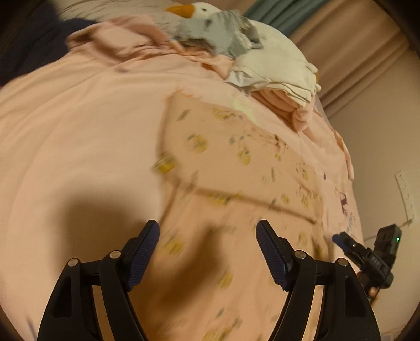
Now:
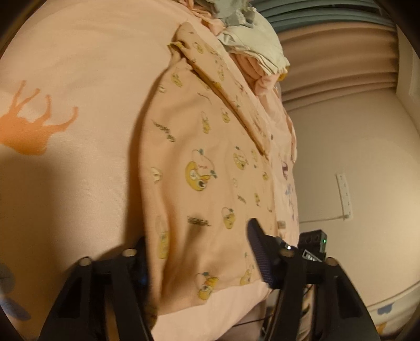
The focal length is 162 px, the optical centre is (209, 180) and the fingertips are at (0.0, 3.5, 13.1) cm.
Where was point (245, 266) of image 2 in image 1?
out of view
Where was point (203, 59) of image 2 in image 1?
[210, 159]
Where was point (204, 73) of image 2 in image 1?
[214, 191]
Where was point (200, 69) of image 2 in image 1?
[207, 189]
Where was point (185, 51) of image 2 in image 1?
[177, 173]
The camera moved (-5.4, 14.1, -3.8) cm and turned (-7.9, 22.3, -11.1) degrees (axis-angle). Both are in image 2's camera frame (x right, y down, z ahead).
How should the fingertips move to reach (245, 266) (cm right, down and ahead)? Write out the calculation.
Same point in image 1: out of view, so can't triangulate
Depth ≈ 18.5 cm
Right of the camera ≈ 4.6 cm
Down from the camera ≈ 11.2 cm
Offset = (right, down, depth) − fingertips = (4.6, 11.2, 18.5) − (0.0, 3.5, 13.1) = (4.6, 7.7, 5.4) cm
Would the fingertips close on that exact spot? no
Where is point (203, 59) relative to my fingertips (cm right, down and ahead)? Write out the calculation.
Same point in image 1: (210, 159)
Lens distortion: too large to triangulate
Depth ≈ 22.2 cm
Right of the camera ≈ -1.0 cm
Down from the camera ≈ -20.6 cm
Offset = (right, down, depth) − fingertips = (-1.0, -20.6, 22.2) − (0.0, 3.5, 13.1) = (-1.0, -24.1, 9.1) cm
Would the fingertips close on that exact spot? no
